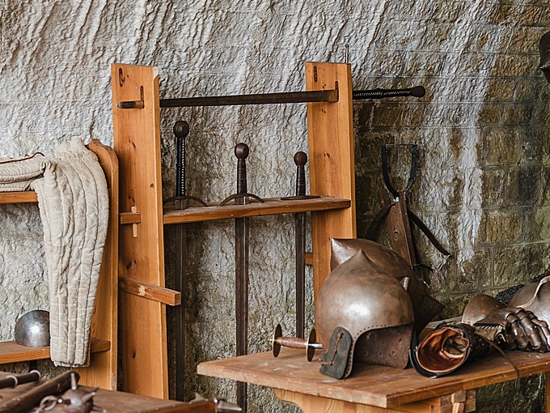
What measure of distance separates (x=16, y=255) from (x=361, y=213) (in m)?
1.48

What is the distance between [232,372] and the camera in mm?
3564

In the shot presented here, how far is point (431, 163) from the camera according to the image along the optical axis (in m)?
5.69

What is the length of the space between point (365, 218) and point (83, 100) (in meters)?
1.34

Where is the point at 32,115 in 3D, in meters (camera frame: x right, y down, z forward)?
(-0.73, -0.27, 4.59)

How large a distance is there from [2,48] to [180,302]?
0.92 meters

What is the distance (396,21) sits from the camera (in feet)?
17.6

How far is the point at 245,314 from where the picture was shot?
5.07m

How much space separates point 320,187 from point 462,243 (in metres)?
0.89

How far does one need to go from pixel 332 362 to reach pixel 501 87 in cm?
273

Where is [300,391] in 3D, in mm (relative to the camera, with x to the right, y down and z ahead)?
(59, 427, 3432)

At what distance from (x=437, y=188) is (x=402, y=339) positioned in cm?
228

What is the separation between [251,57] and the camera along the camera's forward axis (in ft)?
16.5

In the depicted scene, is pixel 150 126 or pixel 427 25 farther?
pixel 427 25

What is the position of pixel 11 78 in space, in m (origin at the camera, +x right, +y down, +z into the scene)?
(-0.77, -0.37, 4.49)

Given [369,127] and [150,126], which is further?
[369,127]

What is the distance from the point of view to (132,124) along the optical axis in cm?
460

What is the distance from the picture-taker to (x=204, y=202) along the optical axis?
4944mm

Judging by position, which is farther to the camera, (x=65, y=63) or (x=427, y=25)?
(x=427, y=25)

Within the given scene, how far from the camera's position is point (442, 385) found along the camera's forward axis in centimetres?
335

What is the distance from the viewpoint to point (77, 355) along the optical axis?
4.39 metres
